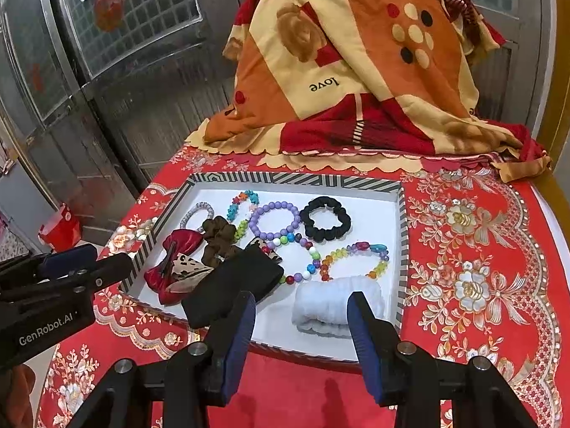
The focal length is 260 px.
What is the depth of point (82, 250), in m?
0.158
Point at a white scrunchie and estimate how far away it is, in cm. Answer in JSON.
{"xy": [319, 309], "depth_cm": 22.7}
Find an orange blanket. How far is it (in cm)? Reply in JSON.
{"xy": [351, 54], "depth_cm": 39.9}
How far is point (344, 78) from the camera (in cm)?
44.2
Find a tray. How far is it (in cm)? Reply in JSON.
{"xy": [374, 205], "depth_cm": 34.0}
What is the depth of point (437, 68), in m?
0.367
